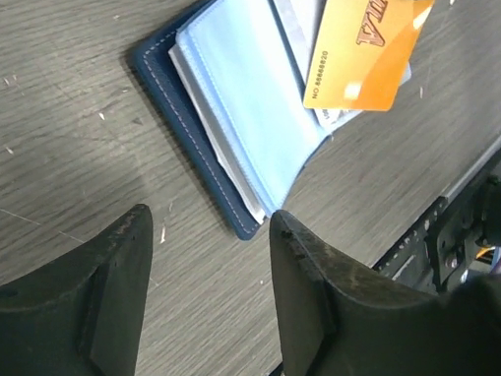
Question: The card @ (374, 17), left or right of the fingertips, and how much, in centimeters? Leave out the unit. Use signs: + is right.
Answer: +7.9

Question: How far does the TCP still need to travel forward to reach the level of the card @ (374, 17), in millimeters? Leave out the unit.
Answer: 104

